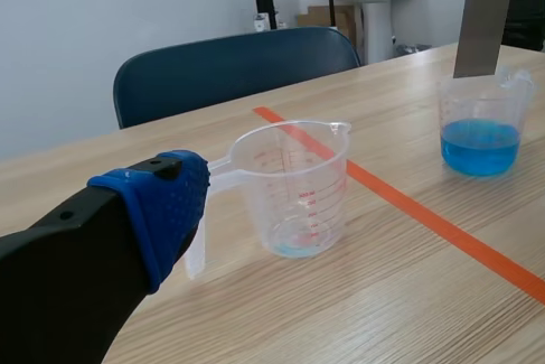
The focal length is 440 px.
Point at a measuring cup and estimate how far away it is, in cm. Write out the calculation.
Position in the image: (484, 109)
Opposite edges: (440, 124), (522, 121)
Size in pixels = √((522 - 440)² + (124 - 121)²) = 82 px
Actual size ≈ 7.7 cm
Depth = focal length · actual size / size in pixels = 440 · 7.7 / 82 = 41.3 cm
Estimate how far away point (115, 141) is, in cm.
59.3
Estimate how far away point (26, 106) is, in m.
1.696
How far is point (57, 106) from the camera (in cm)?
177.4
